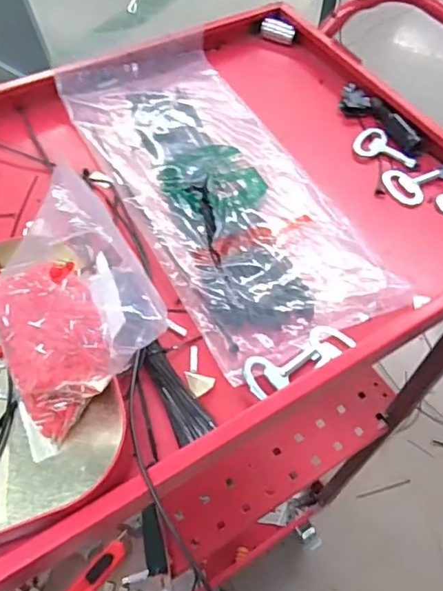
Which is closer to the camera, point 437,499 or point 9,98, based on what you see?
point 9,98

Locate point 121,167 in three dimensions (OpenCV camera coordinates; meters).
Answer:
(-0.093, -0.119, 0.511)

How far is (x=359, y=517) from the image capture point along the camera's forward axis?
1.245 m

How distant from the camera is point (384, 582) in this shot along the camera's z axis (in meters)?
1.181

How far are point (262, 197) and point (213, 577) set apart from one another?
83.1 cm

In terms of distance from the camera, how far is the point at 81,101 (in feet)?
1.808

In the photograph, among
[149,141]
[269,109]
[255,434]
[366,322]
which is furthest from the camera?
[255,434]

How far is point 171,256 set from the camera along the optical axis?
442mm

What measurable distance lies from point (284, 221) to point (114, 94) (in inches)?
9.26

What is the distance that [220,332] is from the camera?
0.407 m

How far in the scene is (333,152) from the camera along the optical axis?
0.550m

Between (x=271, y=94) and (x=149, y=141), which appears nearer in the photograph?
(x=149, y=141)

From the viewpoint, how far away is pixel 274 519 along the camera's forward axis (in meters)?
1.136

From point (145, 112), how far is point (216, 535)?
0.492 metres

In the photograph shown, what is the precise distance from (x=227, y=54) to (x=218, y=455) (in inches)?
19.22

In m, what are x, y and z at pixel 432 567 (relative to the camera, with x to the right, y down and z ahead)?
(0.469, 0.604, 1.191)

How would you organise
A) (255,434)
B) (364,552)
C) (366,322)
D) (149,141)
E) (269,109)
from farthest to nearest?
(364,552) → (255,434) → (269,109) → (149,141) → (366,322)

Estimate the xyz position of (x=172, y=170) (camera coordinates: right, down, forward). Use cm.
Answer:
(-4.5, -11.5, 50.7)

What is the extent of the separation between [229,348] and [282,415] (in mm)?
363

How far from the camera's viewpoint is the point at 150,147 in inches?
20.70

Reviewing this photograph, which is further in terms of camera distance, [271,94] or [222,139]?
[271,94]

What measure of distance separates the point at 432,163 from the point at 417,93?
6.338 ft

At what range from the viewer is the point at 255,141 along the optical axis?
1.770ft
